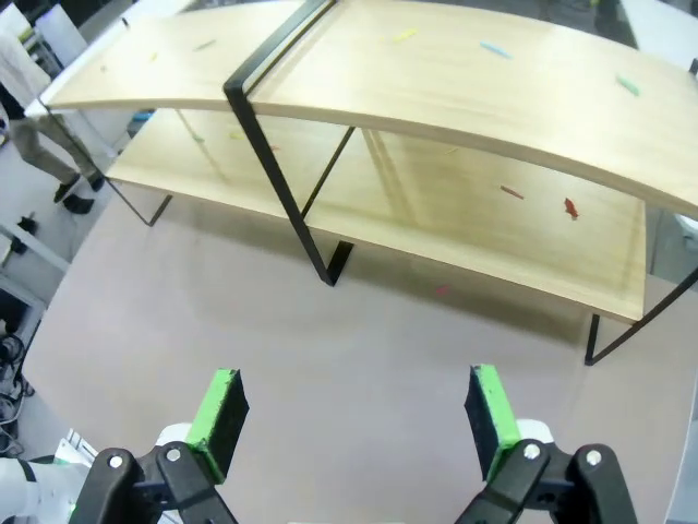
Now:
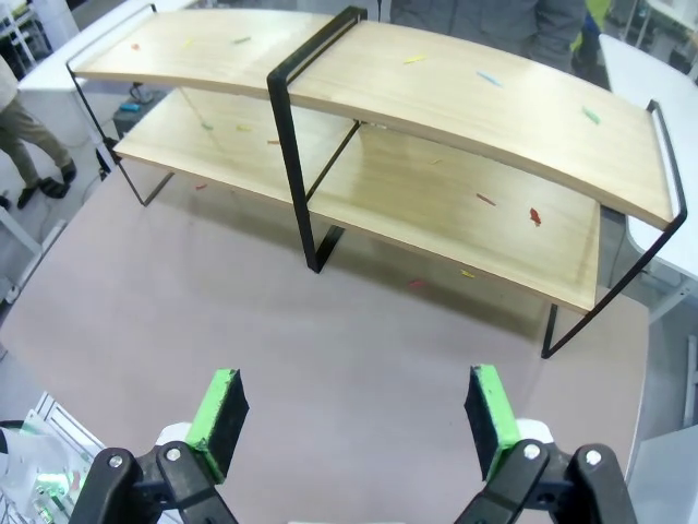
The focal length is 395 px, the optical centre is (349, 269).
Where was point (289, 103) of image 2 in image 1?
[253, 112]
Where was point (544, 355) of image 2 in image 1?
[588, 362]
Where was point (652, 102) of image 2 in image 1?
[695, 61]
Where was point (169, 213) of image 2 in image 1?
[175, 232]
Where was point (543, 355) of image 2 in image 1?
[586, 362]
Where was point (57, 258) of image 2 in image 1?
[70, 288]
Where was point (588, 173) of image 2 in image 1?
[632, 165]
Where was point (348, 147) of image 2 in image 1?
[349, 146]
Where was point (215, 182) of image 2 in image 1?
[207, 202]
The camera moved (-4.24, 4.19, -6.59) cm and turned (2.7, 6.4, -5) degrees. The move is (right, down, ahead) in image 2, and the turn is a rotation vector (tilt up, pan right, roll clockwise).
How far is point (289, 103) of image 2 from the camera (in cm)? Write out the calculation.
In image 1: (253, 112)
Lens distortion: too large to triangulate
Depth by eye ~ 36.7 cm
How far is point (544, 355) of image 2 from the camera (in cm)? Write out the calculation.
In image 1: (588, 362)
Lens distortion: too large to triangulate
Depth by eye ~ 55.0 cm
